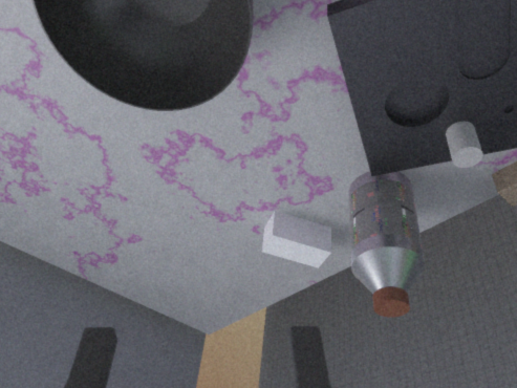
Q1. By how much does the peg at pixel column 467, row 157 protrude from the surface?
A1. 33 millimeters

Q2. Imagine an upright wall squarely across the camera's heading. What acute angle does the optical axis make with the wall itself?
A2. 47 deg

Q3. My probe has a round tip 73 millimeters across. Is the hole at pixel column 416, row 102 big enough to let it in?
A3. no

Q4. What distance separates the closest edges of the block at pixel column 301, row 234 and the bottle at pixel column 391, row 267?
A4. 46 millimeters

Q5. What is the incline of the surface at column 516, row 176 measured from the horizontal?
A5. 89 deg

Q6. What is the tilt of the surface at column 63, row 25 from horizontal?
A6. 79 deg

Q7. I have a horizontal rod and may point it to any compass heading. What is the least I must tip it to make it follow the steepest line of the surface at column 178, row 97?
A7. 83 deg

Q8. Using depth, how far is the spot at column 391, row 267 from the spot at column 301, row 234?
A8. 140 millimeters

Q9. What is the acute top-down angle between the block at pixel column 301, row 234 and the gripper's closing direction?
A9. 17 deg

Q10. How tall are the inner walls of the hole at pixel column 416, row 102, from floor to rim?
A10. 10 millimeters

